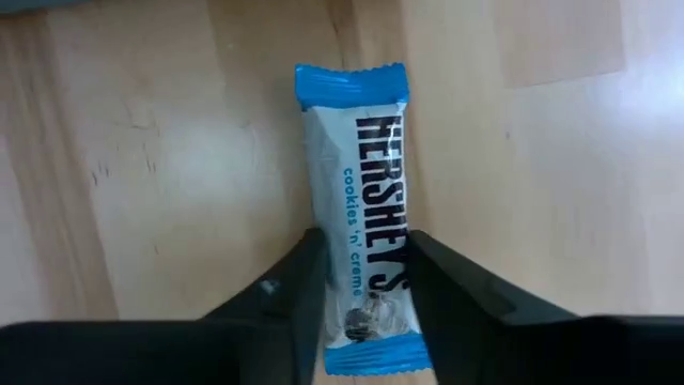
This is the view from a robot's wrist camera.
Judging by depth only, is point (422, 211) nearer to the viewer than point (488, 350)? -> No.
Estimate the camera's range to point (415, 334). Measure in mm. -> 90 mm.
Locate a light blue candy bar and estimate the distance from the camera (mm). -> (363, 214), 86 mm
